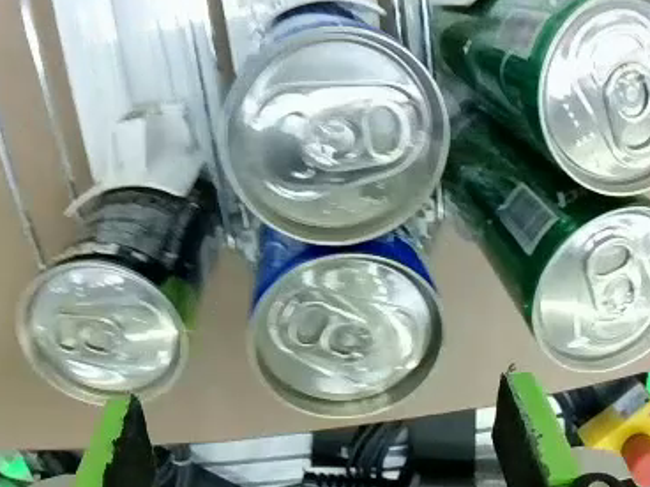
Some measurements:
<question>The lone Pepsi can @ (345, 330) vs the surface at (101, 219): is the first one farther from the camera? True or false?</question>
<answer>false</answer>
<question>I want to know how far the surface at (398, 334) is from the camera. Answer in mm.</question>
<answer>~164mm</answer>
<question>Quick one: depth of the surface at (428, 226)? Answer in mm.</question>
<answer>~308mm</answer>
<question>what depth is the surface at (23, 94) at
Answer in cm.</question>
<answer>~27cm</answer>
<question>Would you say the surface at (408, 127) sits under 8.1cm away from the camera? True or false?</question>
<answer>false</answer>
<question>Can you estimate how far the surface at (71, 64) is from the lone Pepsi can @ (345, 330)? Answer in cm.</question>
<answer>~18cm</answer>
